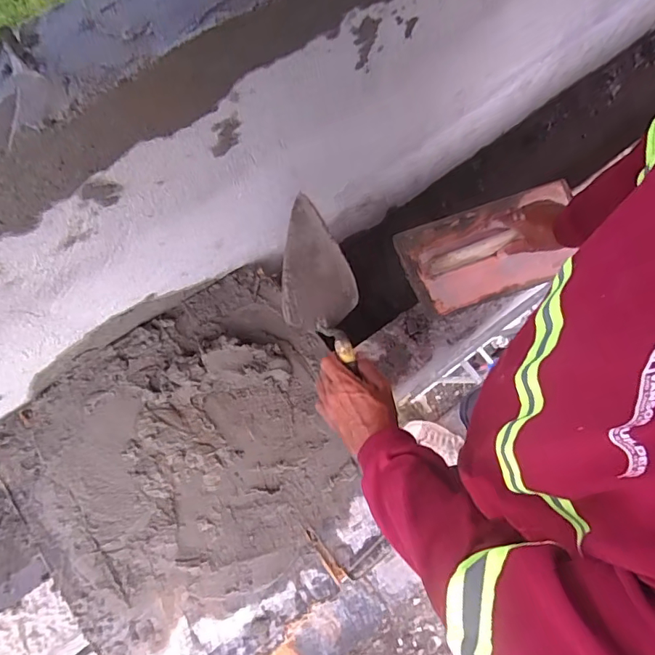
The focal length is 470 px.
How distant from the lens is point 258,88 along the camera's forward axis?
509mm

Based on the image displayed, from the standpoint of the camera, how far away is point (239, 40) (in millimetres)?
440

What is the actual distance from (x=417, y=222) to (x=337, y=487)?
0.716 m

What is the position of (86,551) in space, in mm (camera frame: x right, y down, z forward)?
(-332, 309, 652)

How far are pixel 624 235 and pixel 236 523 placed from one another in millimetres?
589

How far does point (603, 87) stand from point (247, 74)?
48.85 inches

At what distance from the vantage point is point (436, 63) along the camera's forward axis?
69.4 cm

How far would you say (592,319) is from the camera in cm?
35.6

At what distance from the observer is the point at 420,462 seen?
49.1cm

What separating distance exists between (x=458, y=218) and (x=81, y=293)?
606 millimetres

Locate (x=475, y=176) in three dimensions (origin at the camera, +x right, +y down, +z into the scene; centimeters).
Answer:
(36.2, -36.9, 115.8)

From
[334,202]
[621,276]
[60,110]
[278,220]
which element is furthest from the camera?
[334,202]

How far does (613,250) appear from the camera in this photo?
35.2 cm

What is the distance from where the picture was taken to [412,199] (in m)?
1.112

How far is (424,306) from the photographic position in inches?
31.14

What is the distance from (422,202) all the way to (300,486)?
74.2 cm

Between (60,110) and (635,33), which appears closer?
(60,110)

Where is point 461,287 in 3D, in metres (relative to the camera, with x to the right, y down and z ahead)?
(0.225, -0.067, 0.795)

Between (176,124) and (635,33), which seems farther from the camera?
(635,33)

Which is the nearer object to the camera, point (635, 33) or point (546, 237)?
point (546, 237)

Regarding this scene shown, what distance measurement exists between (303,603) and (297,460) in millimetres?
186

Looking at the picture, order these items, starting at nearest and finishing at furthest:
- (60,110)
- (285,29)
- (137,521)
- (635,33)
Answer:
(60,110) < (285,29) < (137,521) < (635,33)

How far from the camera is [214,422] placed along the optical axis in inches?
28.29
